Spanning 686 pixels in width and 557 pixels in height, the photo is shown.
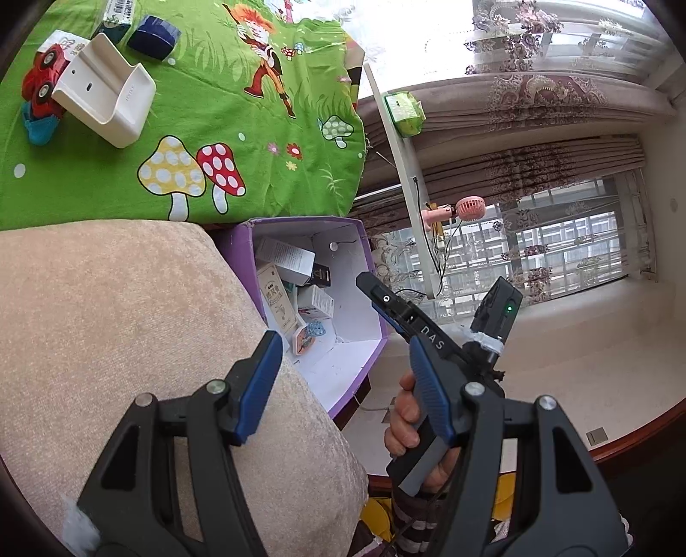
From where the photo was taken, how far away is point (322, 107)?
16.78 inches

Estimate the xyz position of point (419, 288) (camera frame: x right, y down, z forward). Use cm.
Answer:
(50.2, 14.4, 176.8)

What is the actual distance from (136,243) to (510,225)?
1866 mm

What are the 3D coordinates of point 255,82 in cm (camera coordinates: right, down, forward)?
(-12.4, -25.2, 27.9)

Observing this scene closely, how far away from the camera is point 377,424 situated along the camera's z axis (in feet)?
4.18

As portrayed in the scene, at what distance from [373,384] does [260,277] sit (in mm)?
1561

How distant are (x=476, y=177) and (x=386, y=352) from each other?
1.25 meters

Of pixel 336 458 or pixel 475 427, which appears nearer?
pixel 475 427

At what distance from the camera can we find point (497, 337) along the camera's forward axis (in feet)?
0.63

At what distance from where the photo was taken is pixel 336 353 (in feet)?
1.65

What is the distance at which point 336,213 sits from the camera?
421mm

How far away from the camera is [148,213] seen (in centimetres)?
14.3

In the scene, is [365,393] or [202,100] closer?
[202,100]

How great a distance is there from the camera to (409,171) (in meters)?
0.68

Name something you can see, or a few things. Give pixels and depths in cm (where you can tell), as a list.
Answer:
- beige cushion [128, 321]: 7.7 cm
- dark blue box [153, 36]
- white holder [105, 92]
- red toy car [41, 84]

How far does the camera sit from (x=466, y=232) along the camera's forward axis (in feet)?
5.75

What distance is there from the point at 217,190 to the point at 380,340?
40.9 cm

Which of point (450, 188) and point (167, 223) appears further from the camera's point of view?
point (450, 188)
